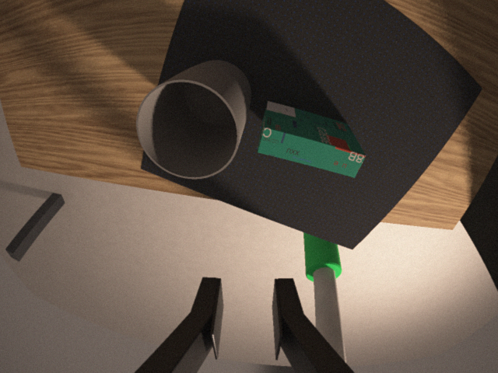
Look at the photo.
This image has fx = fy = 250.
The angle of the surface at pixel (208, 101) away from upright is 90°.
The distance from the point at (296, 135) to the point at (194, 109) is 7.2in.
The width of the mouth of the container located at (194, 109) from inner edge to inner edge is 4.3in.
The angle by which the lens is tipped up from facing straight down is 37°.
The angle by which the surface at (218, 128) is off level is 86°.
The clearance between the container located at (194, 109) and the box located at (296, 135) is 0.9in.
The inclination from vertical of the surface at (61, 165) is 90°.
